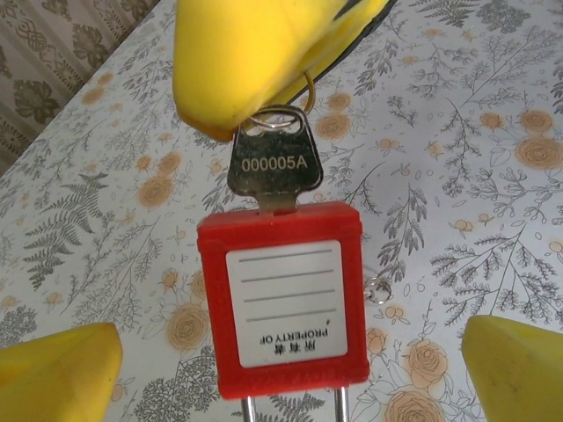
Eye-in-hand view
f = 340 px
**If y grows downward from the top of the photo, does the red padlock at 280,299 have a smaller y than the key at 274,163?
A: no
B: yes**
A

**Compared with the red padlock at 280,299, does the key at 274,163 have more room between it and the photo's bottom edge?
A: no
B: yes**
B

